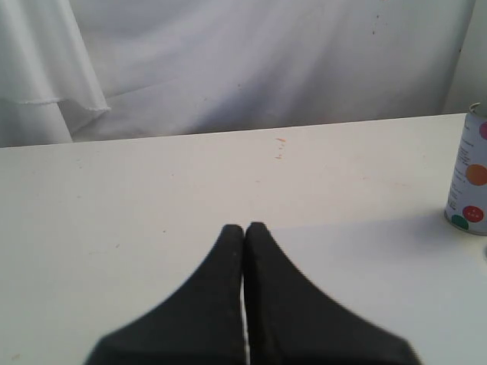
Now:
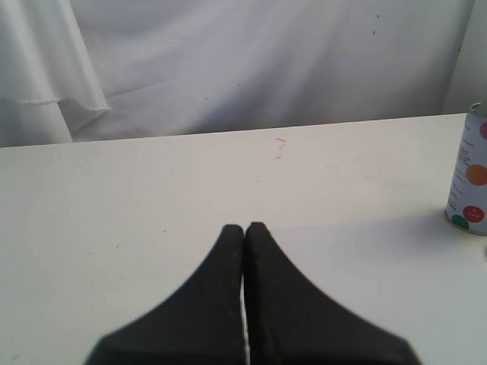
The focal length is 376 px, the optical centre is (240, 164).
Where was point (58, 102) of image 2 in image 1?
[58, 102]
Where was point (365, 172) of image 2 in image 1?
[365, 172]
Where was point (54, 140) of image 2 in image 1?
[53, 140]
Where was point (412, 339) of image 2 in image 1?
[411, 339]
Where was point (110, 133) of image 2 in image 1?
[110, 134]
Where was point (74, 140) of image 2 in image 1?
[73, 140]
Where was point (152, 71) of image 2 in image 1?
[152, 71]
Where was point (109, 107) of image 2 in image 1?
[109, 108]
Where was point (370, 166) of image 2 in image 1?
[370, 166]
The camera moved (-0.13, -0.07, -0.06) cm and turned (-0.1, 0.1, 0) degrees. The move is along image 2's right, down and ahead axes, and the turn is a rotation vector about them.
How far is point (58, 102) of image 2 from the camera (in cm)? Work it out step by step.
In image 1: (58, 102)
Lens distortion: small
Without the rotation = (58, 102) rotated by (0.1, -0.1, 0) degrees = (57, 101)
Shift in x = 57 − 58 = -1 px, too small to triangulate
Depth by eye ≈ 79.0 cm
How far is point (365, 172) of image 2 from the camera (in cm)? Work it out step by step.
In image 1: (365, 172)
Lens distortion: small
Without the rotation = (365, 172) rotated by (0.1, -0.1, 0) degrees = (364, 171)
Shift in x = 364 − 365 = -1 px, too small to triangulate
Depth by eye ≈ 55.6 cm
